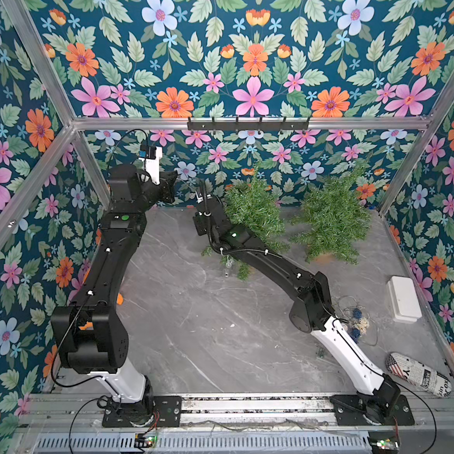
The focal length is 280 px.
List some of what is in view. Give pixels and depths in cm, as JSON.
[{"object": "black hook rail", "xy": [193, 126], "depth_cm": 93.3}]
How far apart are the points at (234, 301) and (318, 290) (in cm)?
38.6
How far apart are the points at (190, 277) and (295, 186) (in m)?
0.57
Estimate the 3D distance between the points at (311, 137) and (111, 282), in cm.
83.3
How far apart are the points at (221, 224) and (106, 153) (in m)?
0.61
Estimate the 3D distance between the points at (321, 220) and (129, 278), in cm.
68.4
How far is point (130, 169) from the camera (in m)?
0.61
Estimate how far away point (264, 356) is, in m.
0.85
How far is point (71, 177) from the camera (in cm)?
99.1
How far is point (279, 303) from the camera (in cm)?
95.4
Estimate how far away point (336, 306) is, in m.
0.94
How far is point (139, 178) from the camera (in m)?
0.73
